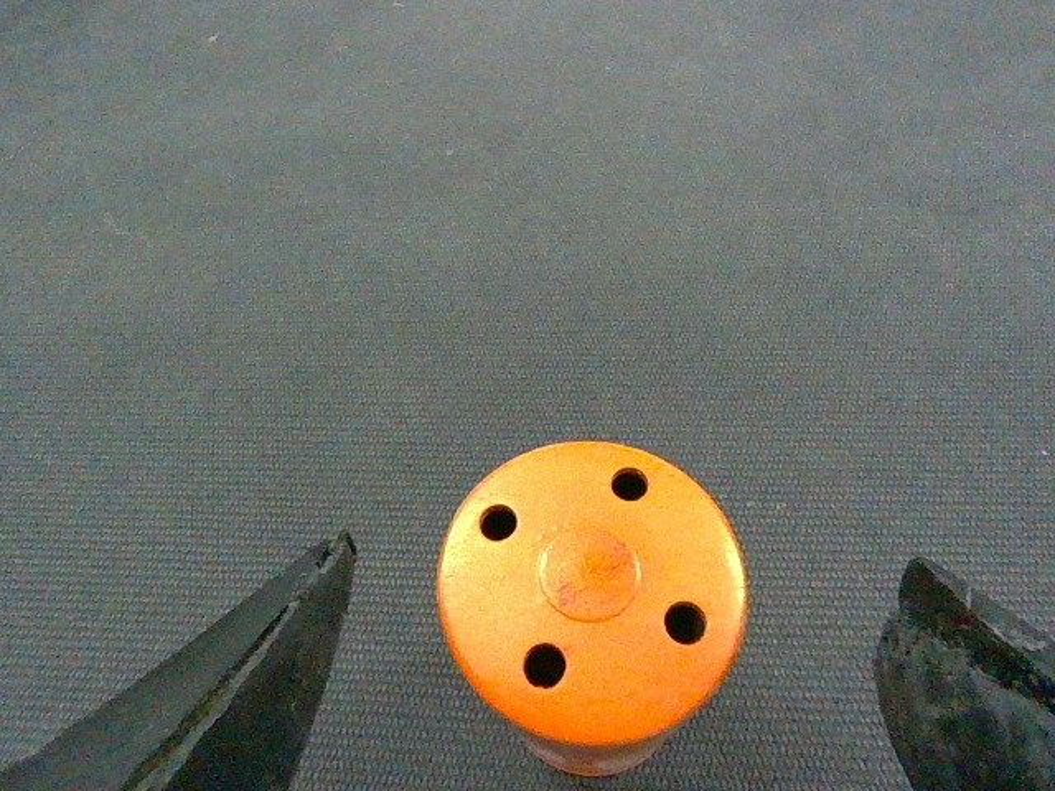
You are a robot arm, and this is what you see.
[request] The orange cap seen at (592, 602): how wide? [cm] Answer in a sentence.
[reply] The span of the orange cap seen at (592, 602) from edge to edge is 4.4 cm.
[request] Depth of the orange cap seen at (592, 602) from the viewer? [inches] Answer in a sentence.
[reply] The orange cap seen at (592, 602) is at a depth of 3.6 in.
